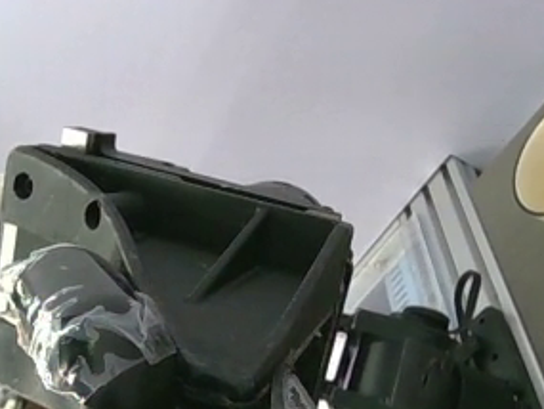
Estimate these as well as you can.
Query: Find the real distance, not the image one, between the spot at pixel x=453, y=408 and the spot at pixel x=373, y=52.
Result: about 13.6 in
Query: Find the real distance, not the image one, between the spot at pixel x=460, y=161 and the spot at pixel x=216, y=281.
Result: about 25.2 in
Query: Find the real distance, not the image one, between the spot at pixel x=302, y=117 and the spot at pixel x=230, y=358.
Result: about 24.2 in
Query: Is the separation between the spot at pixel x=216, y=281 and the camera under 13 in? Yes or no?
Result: yes
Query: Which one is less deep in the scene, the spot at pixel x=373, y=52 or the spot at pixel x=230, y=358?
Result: the spot at pixel x=230, y=358
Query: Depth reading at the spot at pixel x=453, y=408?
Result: about 19.6 in
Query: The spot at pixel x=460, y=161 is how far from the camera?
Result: about 30.7 in
